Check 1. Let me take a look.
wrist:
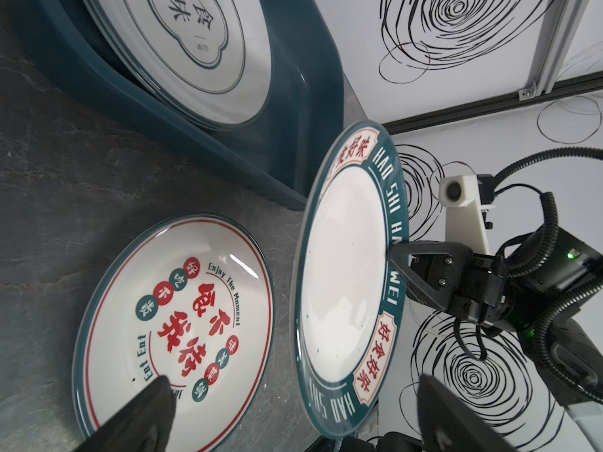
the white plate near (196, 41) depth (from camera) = 24.8 cm
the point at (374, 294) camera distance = 25.7 cm
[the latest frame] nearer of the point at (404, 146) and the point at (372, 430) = The point at (372, 430)
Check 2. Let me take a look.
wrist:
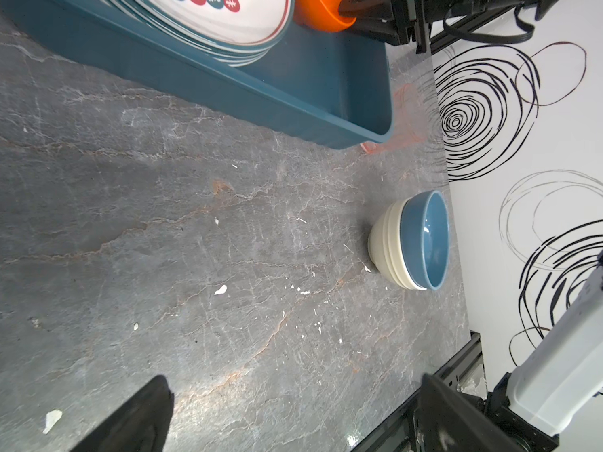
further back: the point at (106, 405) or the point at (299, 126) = The point at (299, 126)
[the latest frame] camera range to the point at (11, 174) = 14.7 cm
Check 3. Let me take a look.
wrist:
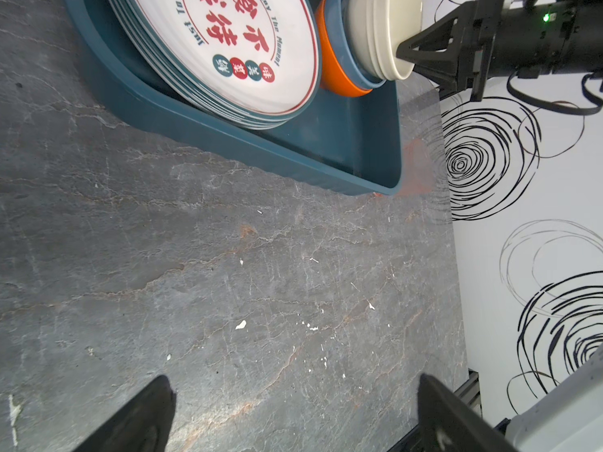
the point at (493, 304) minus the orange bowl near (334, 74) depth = 35.6 cm
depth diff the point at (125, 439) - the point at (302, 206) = -26.0 cm
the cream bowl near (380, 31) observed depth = 28.7 cm
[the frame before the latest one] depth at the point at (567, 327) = 30.6 cm
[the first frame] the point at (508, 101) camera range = 73.1 cm
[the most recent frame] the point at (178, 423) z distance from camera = 19.9 cm
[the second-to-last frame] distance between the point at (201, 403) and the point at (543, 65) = 87.2 cm
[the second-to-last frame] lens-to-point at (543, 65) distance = 62.0 cm
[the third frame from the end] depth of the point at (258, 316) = 31.1 cm
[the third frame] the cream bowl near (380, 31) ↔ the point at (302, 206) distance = 19.0 cm
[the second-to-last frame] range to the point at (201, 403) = 19.9 cm
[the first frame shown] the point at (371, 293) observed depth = 25.3 cm
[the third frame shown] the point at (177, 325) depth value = 20.9 cm
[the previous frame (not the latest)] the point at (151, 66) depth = 17.0 cm
